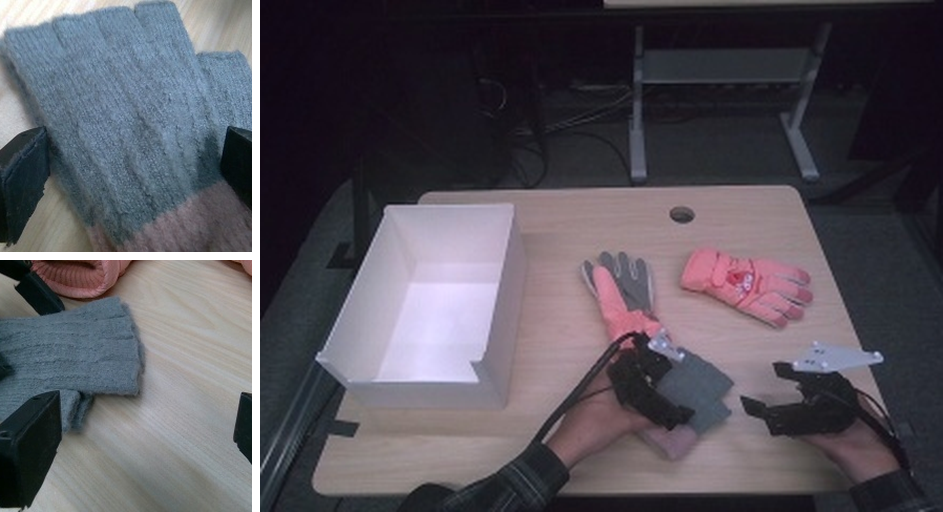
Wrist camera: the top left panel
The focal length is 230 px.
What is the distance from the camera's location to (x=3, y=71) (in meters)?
0.113

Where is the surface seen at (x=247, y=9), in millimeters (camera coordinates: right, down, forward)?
(90, -86, 172)

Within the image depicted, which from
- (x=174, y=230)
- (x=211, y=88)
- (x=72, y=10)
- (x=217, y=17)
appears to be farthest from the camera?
(x=217, y=17)

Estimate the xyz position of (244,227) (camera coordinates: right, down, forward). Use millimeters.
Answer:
(45, 39, 89)

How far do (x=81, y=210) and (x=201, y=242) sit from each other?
46 millimetres

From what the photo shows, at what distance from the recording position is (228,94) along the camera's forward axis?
0.109 metres

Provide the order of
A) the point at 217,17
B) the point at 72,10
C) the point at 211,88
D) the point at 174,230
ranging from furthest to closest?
the point at 217,17 > the point at 72,10 > the point at 211,88 > the point at 174,230

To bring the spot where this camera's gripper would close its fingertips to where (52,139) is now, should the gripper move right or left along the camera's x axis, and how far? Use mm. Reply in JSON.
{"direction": "left", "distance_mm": 33}

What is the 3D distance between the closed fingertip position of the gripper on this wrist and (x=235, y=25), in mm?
118

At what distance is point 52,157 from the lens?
8.8 centimetres

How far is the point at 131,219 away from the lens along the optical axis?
0.082 m

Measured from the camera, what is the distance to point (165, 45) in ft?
0.353

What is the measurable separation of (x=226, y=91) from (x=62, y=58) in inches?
3.00

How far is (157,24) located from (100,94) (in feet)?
0.168

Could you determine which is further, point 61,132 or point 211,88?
point 211,88

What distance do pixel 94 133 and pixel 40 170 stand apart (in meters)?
0.023

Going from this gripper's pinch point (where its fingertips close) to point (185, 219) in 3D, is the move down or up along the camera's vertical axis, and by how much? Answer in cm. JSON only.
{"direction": "down", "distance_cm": 2.8}

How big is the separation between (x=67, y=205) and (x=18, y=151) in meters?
0.039

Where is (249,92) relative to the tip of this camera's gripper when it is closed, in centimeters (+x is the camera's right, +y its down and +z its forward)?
(5.6, -2.4, 0.1)

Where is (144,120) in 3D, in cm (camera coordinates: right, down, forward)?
(0.7, -0.2, 9.2)

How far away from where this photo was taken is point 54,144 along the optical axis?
86mm

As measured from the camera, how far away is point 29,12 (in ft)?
0.421

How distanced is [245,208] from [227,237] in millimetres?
14

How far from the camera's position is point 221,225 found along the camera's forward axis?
88 millimetres

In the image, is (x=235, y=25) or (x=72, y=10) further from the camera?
(x=235, y=25)

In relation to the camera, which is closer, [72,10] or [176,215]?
[176,215]

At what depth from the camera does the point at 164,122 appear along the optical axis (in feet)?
0.306
